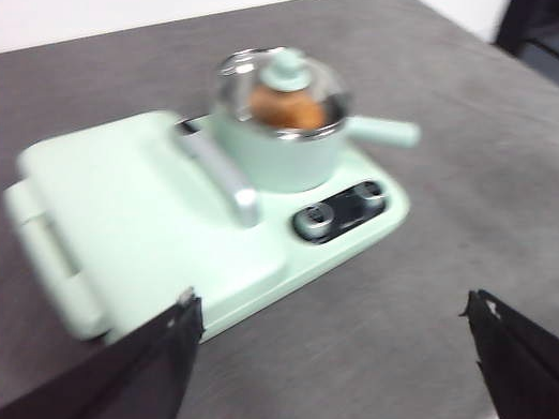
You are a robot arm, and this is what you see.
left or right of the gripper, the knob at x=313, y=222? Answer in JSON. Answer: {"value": "left"}
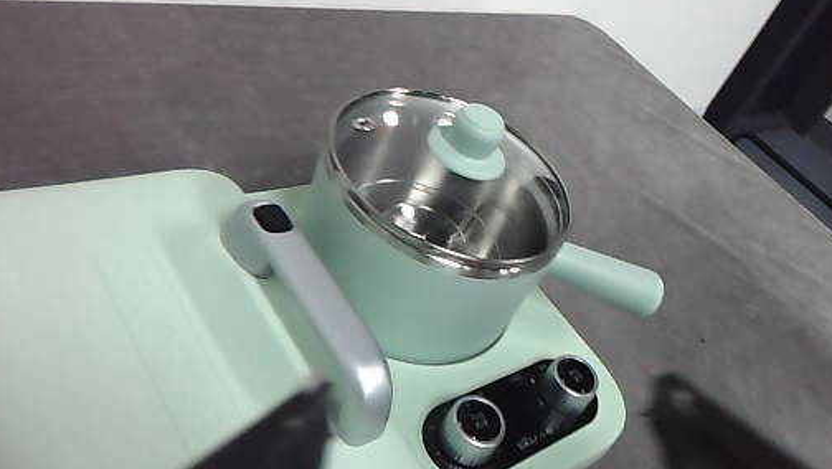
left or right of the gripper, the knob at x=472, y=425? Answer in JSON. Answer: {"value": "left"}
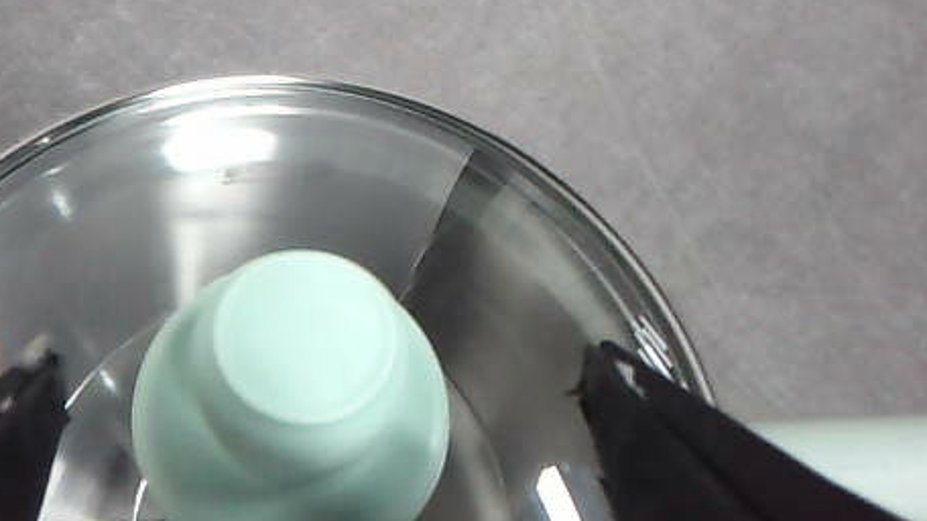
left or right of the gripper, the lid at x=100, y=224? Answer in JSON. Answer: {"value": "left"}
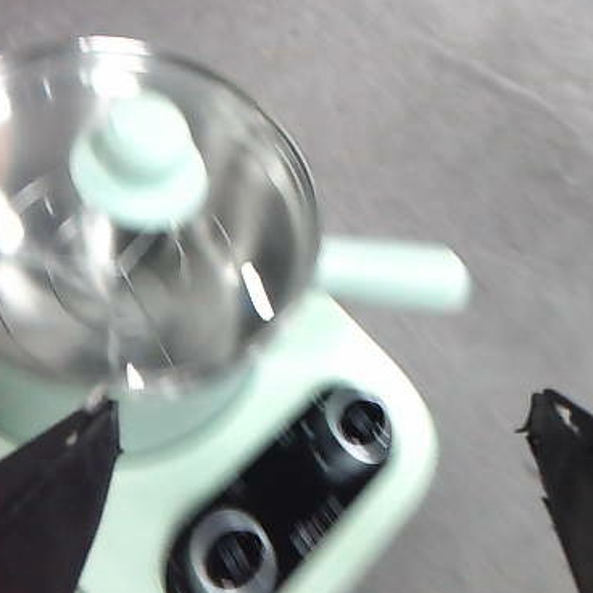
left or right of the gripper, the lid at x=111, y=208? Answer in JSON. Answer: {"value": "left"}
